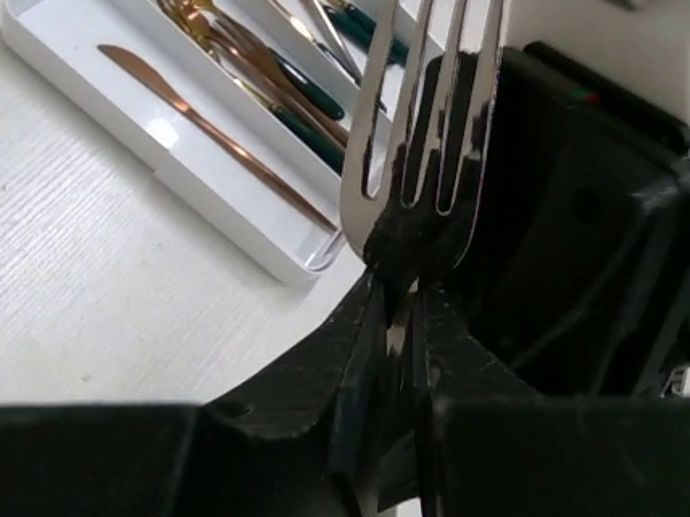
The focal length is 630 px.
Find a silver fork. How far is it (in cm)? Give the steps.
Position in the image: (410, 229)
Edges: (352, 125), (485, 147)
Span in the image = √((485 − 352)² + (147 − 125)²) = 135 px
Real span ≈ 2.9 cm
Depth = focal length × real span ÷ span in the image = 630 × 2.9 ÷ 135 = 13.5 cm
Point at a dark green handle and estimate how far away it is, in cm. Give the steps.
Position in the image: (292, 71)
Edges: (275, 58), (342, 118)
Span in the image = √((342 − 275)² + (118 − 58)²) = 90 px
Real span ≈ 7.2 cm
Depth = focal length × real span ÷ span in the image = 630 × 7.2 ÷ 90 = 50.4 cm
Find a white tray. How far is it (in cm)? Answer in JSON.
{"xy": [94, 4], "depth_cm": 44.1}
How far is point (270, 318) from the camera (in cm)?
46.0
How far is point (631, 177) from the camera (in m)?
0.129
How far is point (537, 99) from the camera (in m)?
0.146
